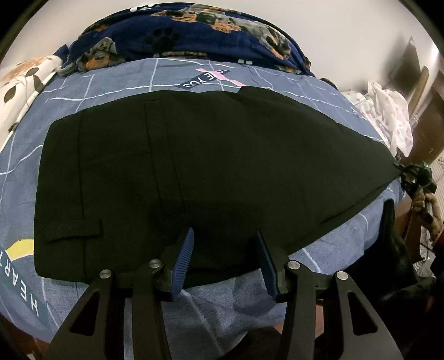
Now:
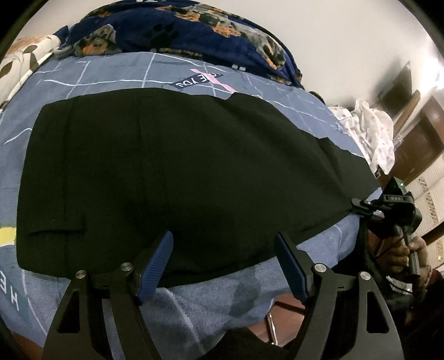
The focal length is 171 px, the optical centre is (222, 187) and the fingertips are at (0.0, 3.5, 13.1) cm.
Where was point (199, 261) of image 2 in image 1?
[219, 258]
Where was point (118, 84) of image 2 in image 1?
[125, 93]
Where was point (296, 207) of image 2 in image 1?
[318, 197]
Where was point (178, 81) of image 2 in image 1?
[185, 82]
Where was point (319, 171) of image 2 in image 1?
[339, 158]
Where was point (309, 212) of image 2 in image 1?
[330, 200]
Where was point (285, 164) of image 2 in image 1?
[302, 153]
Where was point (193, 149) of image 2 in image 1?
[205, 146]
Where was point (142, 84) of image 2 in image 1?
[149, 89]
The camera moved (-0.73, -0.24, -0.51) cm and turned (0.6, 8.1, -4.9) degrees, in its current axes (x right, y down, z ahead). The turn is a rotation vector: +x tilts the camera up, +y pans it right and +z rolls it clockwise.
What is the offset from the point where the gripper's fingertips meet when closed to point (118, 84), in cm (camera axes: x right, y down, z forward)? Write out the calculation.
In image 1: (125, 93)
Lens distortion: too large to triangulate
Depth by eye ≈ 19.3 cm
Right of the camera ≈ -16.1 cm
Down from the camera ≈ -16.0 cm
Offset = (right, down, depth) - fingertips = (-16.1, -16.0, 19.3) - (0.0, 3.5, 13.1) = (-16.1, -19.5, 6.2) cm
Between the fingers? no
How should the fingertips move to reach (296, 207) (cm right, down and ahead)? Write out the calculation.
In image 1: (318, 197)
Lens distortion: too large to triangulate
Depth by eye ≈ 18.6 cm
Right of the camera ≈ 8.7 cm
Down from the camera ≈ 2.4 cm
Offset = (right, down, depth) - fingertips = (8.7, 2.4, 18.6) - (0.0, 3.5, 13.1) = (8.7, -1.1, 5.5) cm
Between the fingers? no
